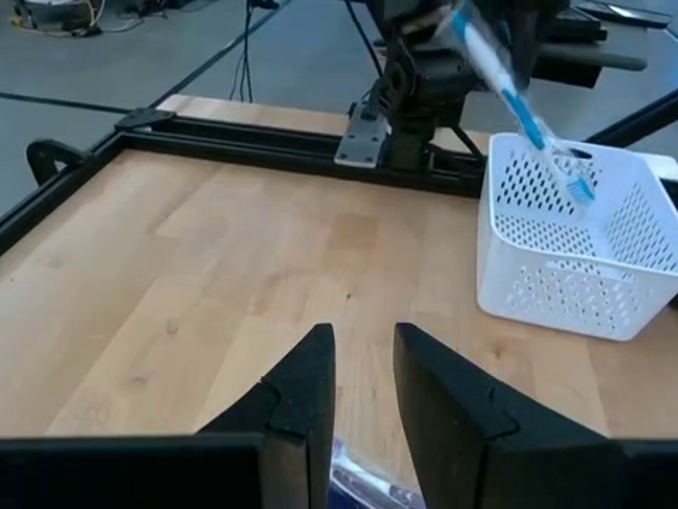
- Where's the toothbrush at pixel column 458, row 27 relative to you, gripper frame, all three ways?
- 8.4 cm right / 9.8 cm up / 24.7 cm forward
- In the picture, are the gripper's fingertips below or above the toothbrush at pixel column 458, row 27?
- below
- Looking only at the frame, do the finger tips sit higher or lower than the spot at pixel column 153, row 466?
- higher
